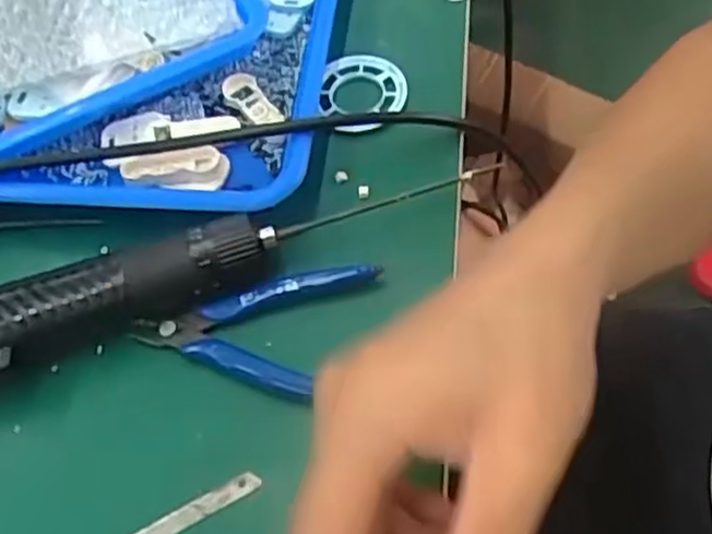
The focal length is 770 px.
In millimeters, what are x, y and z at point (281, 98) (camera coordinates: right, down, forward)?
(-42, -99, 458)

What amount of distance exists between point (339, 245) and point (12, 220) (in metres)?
0.178

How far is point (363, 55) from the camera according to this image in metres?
0.467

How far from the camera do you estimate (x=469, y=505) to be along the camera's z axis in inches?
8.88

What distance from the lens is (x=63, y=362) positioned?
0.396 metres

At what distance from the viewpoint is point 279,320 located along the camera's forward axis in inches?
15.36

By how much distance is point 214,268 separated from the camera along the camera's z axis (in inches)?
14.90

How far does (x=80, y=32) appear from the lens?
17.80 inches

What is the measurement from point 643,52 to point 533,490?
5.204 feet

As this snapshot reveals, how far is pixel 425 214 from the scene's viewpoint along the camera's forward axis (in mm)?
405

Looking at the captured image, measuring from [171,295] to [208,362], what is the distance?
0.037 meters

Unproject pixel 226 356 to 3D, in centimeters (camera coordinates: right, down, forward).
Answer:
(-6.0, 4.2, 37.8)

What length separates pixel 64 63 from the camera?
0.445 meters

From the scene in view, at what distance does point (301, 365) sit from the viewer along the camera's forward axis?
1.269 ft

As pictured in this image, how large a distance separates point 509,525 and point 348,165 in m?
0.252

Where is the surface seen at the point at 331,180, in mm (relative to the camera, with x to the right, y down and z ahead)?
(-12, -48, 433)

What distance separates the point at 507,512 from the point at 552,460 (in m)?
0.022

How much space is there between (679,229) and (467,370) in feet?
0.560
